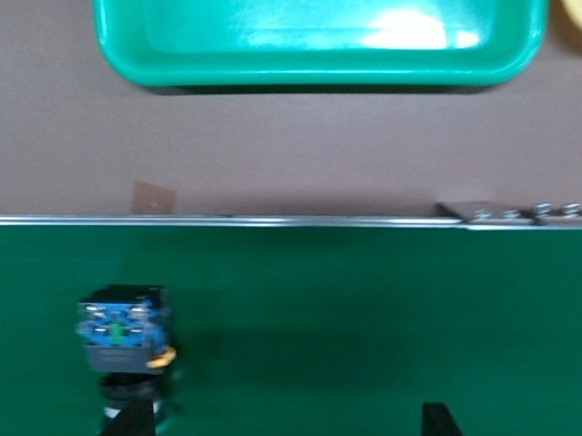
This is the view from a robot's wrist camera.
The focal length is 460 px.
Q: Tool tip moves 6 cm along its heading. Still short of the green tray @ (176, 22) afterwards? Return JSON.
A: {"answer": true}
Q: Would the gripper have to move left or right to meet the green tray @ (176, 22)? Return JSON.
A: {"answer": "left"}
